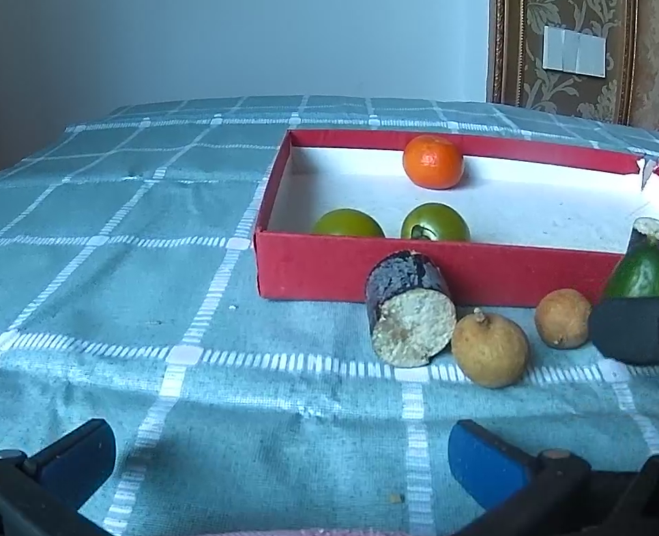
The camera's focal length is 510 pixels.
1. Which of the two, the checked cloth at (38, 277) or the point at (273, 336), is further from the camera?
The checked cloth at (38, 277)
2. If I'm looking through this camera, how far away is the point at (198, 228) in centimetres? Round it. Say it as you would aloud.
Thirty-one centimetres
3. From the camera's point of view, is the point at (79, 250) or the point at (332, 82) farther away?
The point at (332, 82)
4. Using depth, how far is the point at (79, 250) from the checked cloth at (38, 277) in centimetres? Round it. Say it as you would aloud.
Four centimetres
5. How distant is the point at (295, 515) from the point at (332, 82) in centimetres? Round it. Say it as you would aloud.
Eighty-eight centimetres
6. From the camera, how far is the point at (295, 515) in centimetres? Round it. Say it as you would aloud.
Thirteen centimetres
